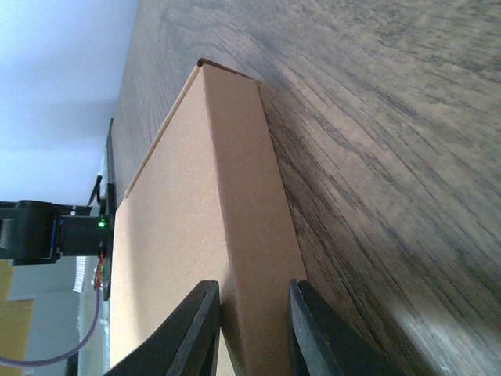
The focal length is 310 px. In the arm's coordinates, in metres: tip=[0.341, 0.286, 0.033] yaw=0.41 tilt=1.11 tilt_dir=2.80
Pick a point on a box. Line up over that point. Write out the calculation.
Box: at (202, 215)
Going straight down, the gripper lands at: (254, 298)
Gap right in the picture ≈ -0.022 m
Gap up in the picture ≈ 0.028 m
Picture right, in the arm's axes = (cos(yaw), sin(yaw)) = (cos(0.41), sin(0.41)) = (0.917, 0.399)
Picture up, in the arm's axes = (-sin(yaw), cos(yaw)) = (-0.399, 0.917)
Move = gap right · picture right + gap up · picture up = -0.022 · (0.917, 0.399) + 0.028 · (-0.399, 0.917) = (-0.031, 0.017) m
Goal = tip + move = (0.341, 0.286) + (-0.031, 0.017) = (0.310, 0.303) m
Length of the move = √((-0.031)² + 0.017²) = 0.035 m
Lined up before the move (within 0.02 m)? 0.035 ≥ 0.02, so no
